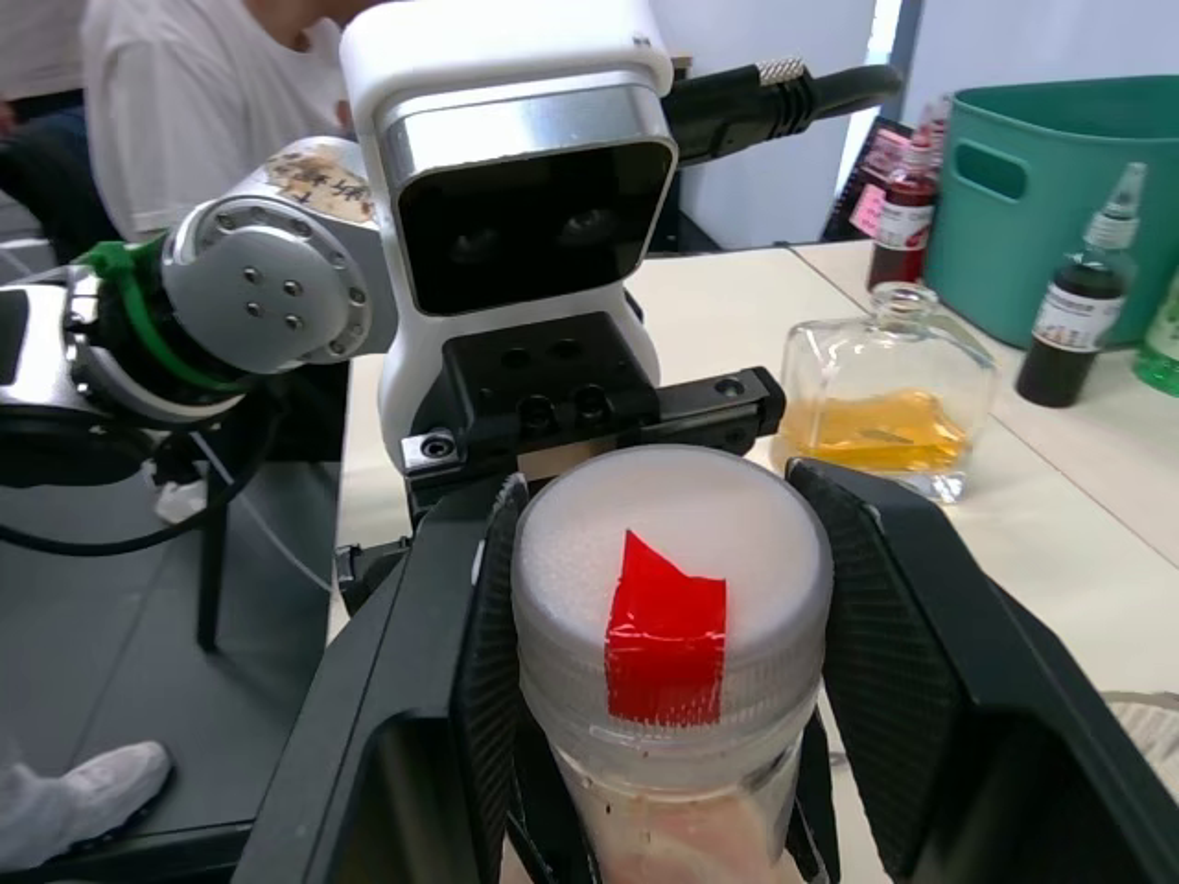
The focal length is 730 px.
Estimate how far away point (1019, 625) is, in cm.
6.2
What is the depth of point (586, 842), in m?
0.097
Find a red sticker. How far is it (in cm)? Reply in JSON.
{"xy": [662, 649], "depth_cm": 6.9}
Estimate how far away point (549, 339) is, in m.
0.130
